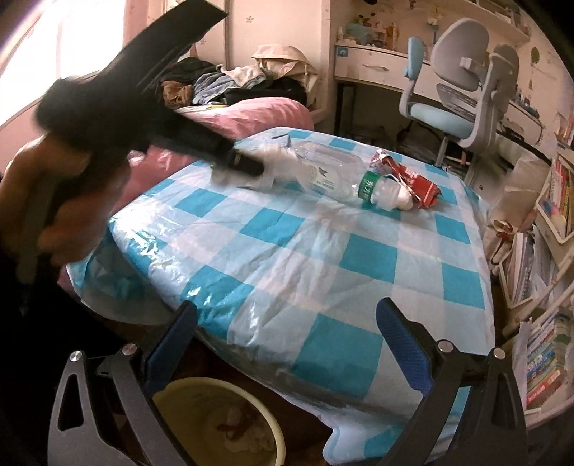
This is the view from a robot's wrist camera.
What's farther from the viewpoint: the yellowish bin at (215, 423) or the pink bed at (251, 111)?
the pink bed
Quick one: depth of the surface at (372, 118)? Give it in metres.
1.34 metres
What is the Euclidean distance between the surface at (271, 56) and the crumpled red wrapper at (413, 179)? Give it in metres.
0.95 metres
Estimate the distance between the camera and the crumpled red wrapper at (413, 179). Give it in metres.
0.32 metres
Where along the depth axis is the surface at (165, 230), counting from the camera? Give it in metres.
0.23 metres
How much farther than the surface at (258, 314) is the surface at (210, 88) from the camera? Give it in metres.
0.66 metres
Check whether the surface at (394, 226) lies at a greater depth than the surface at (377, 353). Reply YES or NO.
YES
